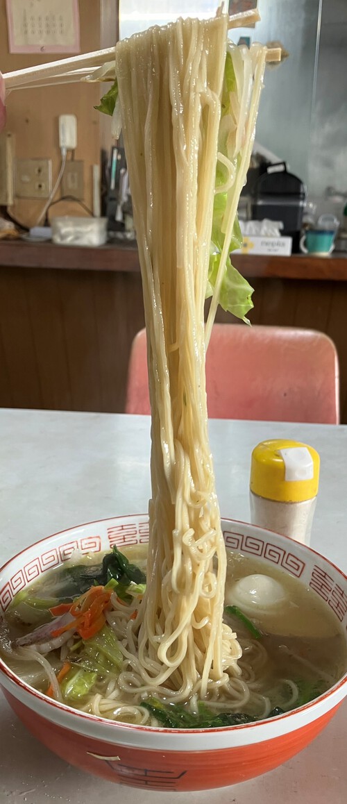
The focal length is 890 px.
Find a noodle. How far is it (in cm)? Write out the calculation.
Location: (178, 349)
Edges: (168, 26), (183, 696)
Apparent size = √((183 - 168)² + (696 - 26)²) = 670 px
Actual size ≈ 39.3 cm
Distance = focal length · actual size / apparent size = 890 · 39.3 / 670 = 52.2 cm
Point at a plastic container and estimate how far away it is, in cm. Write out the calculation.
Location: (284, 487)
Edges: (281, 440), (287, 535)
Apparent size = √((287 - 281)² + (535 - 440)²) = 95 px
Actual size ≈ 7.3 cm
Distance = focal length · actual size / apparent size = 890 · 7.3 / 95 = 68.4 cm
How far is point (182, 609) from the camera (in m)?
0.536
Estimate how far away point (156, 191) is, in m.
0.516
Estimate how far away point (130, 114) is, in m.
0.514
